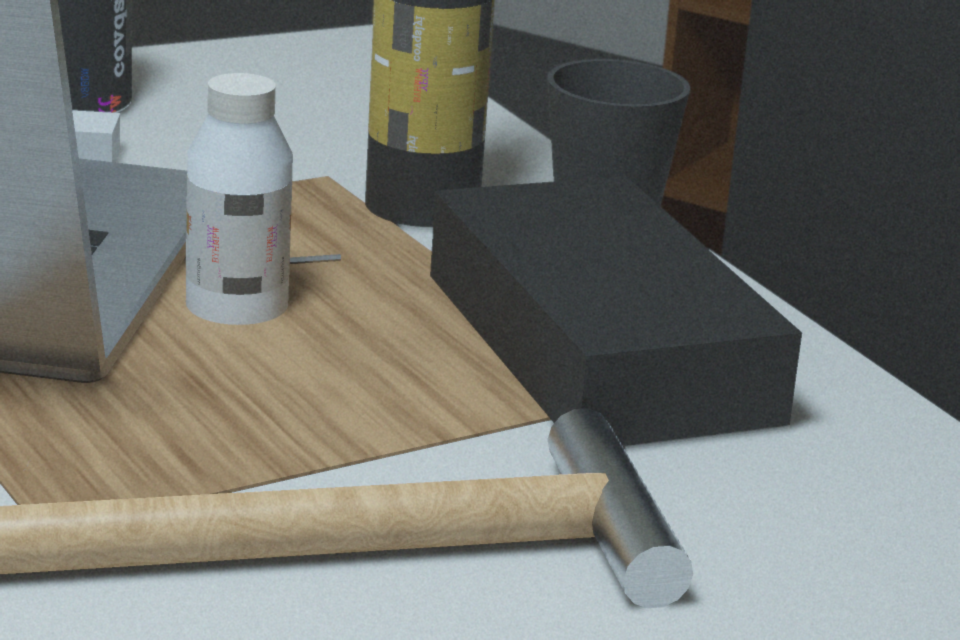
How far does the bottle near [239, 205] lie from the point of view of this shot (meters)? 1.011 metres.
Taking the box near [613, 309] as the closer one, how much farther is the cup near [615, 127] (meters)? 0.146 metres.
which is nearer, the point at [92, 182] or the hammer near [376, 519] The hammer near [376, 519].
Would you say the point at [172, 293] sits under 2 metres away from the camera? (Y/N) Y.
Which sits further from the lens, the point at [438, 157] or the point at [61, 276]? The point at [438, 157].
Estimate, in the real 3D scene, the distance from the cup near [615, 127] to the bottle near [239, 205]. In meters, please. 0.206 metres.
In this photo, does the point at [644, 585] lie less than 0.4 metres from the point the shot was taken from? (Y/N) N.
